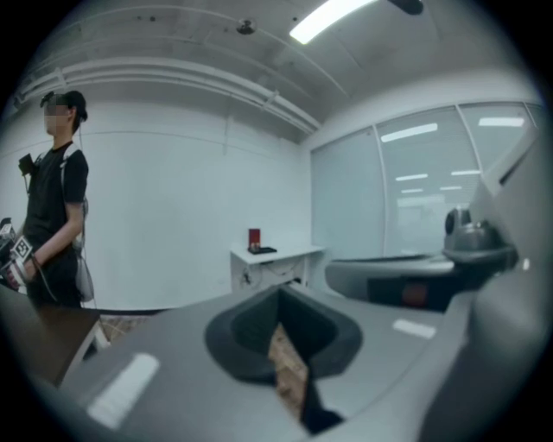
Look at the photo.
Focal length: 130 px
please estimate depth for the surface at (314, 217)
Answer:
201.0 cm from the camera.
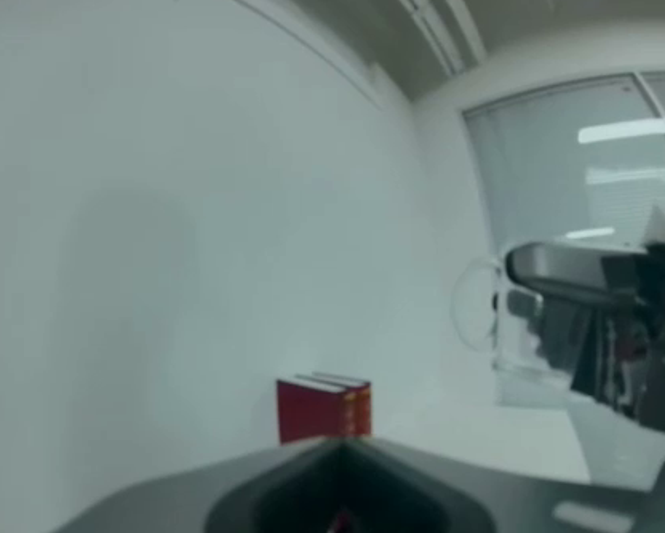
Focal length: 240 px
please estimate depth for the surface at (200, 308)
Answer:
37.3 cm from the camera.
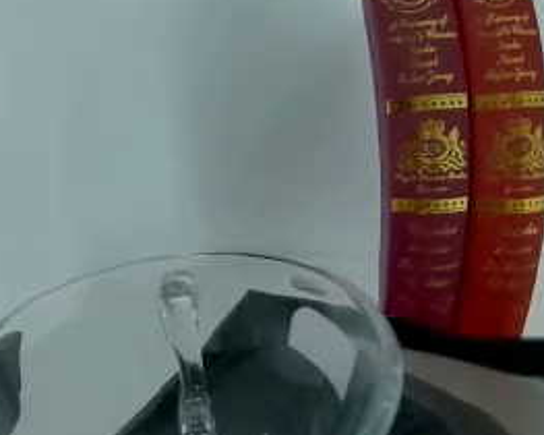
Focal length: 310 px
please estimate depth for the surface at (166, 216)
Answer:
45.0 cm from the camera.
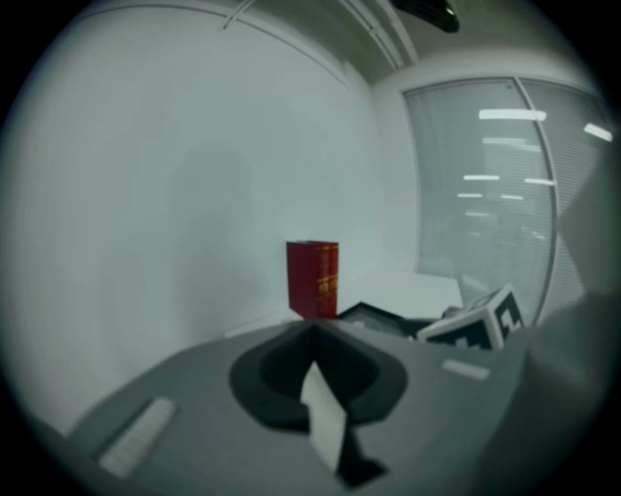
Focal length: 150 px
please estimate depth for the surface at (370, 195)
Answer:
92.3 cm from the camera.
